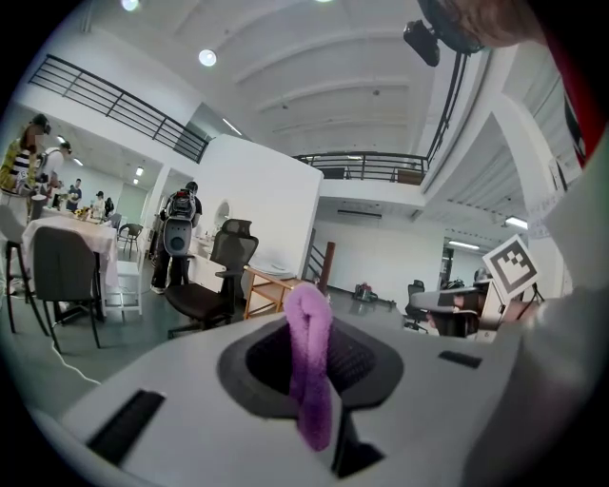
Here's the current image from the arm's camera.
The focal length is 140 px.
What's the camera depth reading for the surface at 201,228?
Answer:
approx. 2.49m
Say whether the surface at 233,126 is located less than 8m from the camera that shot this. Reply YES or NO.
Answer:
YES
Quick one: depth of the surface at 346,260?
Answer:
approx. 3.93m
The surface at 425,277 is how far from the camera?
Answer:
approx. 3.02m
